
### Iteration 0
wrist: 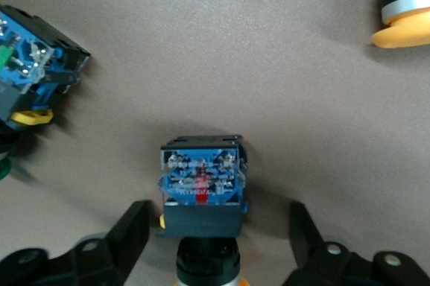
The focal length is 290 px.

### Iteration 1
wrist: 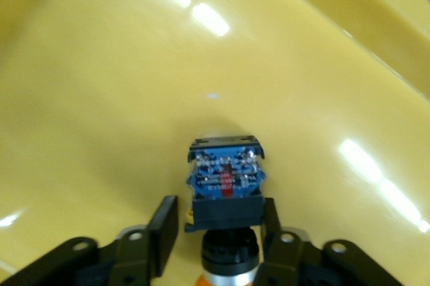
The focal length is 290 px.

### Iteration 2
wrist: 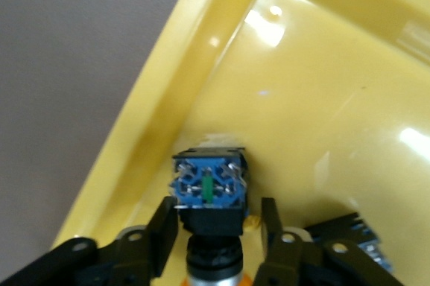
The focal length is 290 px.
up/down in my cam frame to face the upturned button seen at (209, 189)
up
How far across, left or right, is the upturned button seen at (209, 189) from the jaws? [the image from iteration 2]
0.3 cm to the left
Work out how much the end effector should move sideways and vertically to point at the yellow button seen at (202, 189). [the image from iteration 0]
0.5 cm to the left and 3.3 cm up
